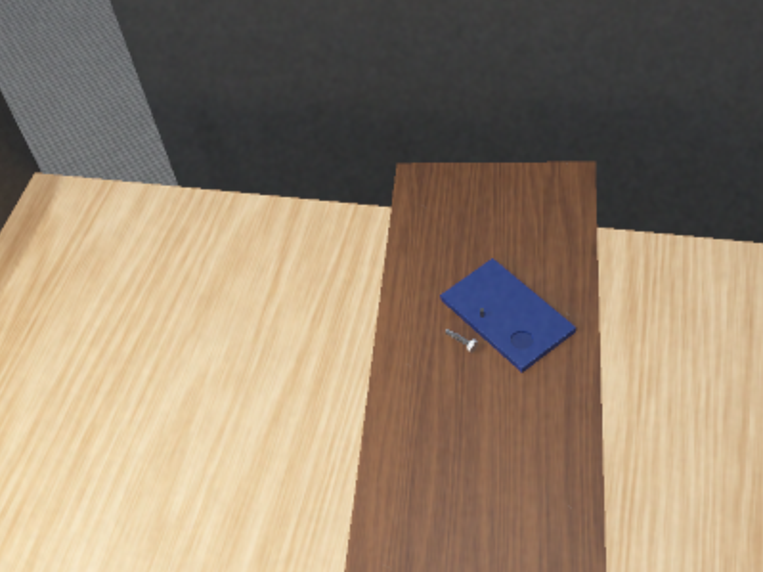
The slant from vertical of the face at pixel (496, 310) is 90 degrees.
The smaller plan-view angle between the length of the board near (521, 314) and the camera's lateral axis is 52 degrees.
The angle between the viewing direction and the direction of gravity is 39 degrees.
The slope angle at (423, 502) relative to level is 0 degrees.
